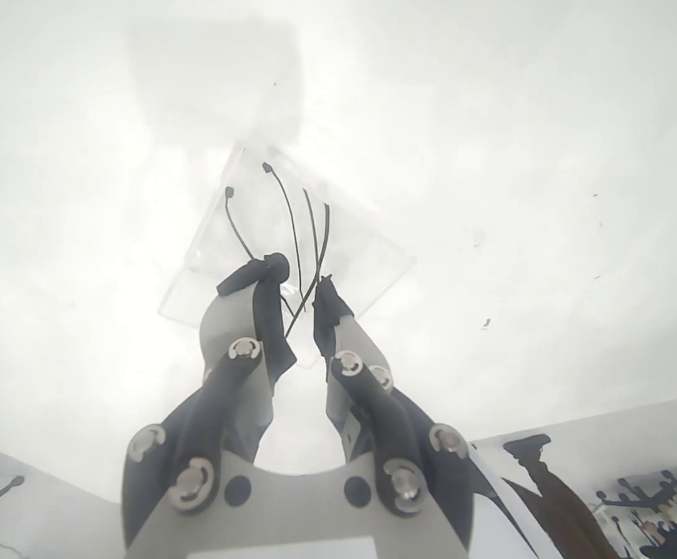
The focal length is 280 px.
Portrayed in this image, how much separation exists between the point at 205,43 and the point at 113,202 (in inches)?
3.49

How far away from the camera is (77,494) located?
5.549 ft

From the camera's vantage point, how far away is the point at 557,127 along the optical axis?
16.2 cm

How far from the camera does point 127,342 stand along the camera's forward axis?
0.606 ft

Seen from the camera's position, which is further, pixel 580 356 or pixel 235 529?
pixel 580 356

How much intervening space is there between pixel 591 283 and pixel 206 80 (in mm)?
280

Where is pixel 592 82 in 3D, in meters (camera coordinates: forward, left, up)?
(0.153, -0.116, 0.091)

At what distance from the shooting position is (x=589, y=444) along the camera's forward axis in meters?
2.308

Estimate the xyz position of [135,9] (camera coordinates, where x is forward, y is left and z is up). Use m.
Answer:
(0.103, 0.079, 0.104)

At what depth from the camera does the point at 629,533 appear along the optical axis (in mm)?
3259

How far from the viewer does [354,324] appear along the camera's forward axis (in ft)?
0.367

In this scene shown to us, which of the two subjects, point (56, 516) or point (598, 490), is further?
point (598, 490)

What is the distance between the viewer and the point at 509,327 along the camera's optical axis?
0.807 feet

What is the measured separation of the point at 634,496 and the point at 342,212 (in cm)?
455.9

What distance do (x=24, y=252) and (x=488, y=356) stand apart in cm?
34.6

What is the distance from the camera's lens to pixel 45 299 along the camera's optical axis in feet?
0.510

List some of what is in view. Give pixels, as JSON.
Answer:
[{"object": "clear tray", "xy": [369, 245]}]

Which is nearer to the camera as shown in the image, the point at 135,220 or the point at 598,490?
the point at 135,220
